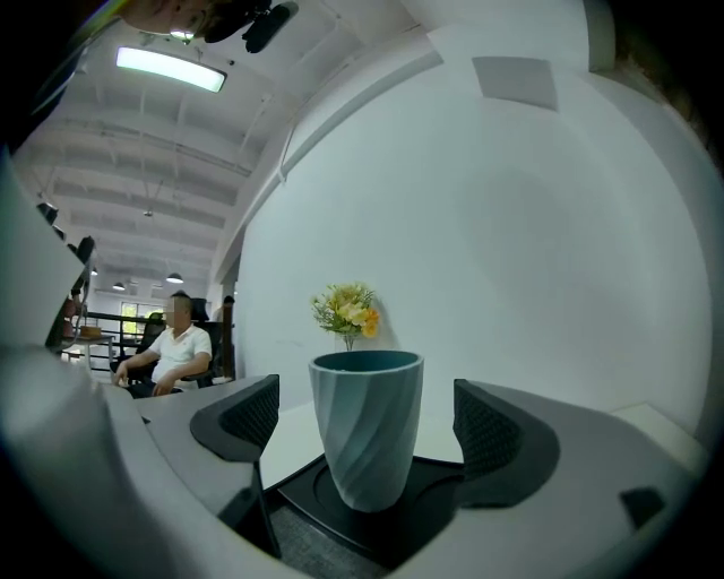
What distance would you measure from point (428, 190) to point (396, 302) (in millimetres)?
309

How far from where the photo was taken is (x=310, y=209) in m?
0.77

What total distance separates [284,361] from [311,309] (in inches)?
13.23

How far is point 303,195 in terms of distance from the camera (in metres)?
0.85

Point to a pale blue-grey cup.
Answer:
(367, 437)

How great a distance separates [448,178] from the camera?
1.195 ft

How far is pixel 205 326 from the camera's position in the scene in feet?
3.25

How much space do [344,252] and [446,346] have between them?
41.6 centimetres

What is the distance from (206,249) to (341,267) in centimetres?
663.9

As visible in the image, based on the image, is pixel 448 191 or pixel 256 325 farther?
pixel 256 325

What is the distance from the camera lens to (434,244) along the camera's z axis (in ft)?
1.23

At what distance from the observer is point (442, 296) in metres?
0.35

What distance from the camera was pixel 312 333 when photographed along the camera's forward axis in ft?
2.04

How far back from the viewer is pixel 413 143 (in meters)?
0.44

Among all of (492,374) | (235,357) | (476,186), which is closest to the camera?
(492,374)

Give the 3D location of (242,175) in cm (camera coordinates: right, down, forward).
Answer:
(-202.4, -192.8, 220.1)

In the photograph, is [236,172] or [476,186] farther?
[236,172]

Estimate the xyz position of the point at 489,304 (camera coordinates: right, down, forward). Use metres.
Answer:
(0.245, 0.028, 0.288)
